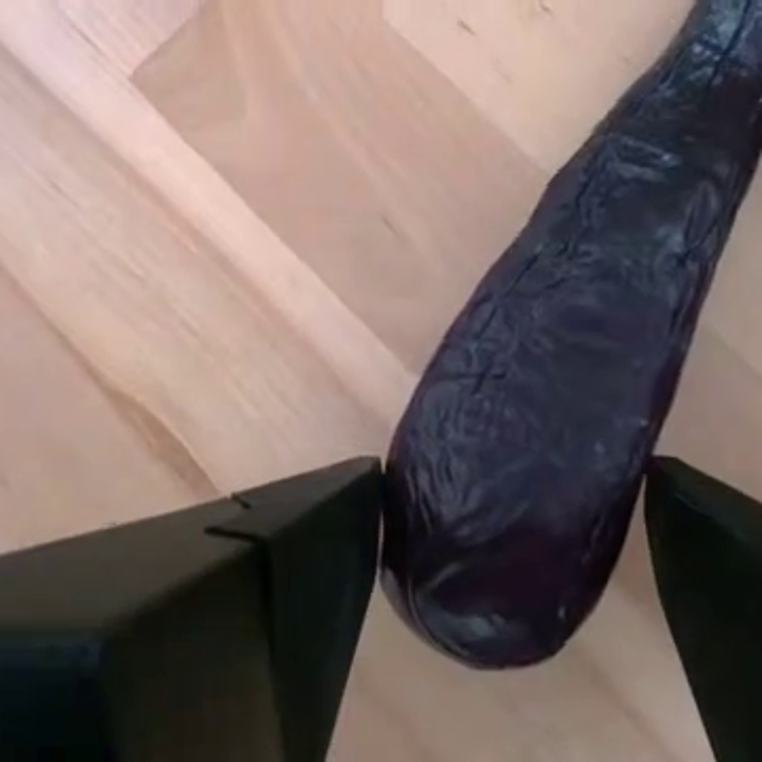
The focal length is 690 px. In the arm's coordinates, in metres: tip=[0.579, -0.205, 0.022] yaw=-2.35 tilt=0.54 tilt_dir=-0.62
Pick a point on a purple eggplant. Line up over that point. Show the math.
Purple eggplant: at (587, 360)
Going straight down, the gripper lands at: (501, 493)
Offset right in the picture ≈ 0.013 m
Offset up in the picture ≈ 0.020 m
Picture right, in the arm's axes = (cos(yaw), sin(yaw)) = (cos(-2.35), sin(-2.35)) = (-0.703, -0.711)
Picture up, in the arm's axes = (-sin(yaw), cos(yaw)) = (0.711, -0.703)
Move = offset right * picture right + offset up * picture up = 0.013 * (-0.703, -0.711) + 0.020 * (0.711, -0.703) = (0.005, -0.023) m
Target = tip + move = (0.579, -0.205) + (0.005, -0.023) = (0.584, -0.228) m
Distance to move = sqrt(0.005^2 + (-0.023)^2) = 0.024 m
Already lined up (within 0.02 m)? 0.024 >= 0.02, so no
